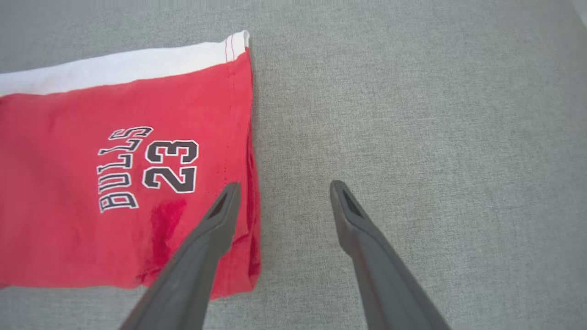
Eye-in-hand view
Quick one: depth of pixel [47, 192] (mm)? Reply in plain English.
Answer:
The estimated depth of pixel [47, 192] from the camera is 139mm.
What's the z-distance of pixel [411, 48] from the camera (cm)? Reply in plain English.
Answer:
From the viewpoint of this photo, pixel [411, 48] is 17.3cm away.
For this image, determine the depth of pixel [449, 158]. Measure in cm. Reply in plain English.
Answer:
Pixel [449, 158] has a depth from the camera of 15.3cm.
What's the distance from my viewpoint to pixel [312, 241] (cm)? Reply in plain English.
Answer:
The distance between the lens and pixel [312, 241] is 14.6cm.
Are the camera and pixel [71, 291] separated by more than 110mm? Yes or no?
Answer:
yes
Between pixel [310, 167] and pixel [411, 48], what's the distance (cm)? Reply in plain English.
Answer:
As the crow flies, pixel [310, 167] to pixel [411, 48] is 12.6cm.
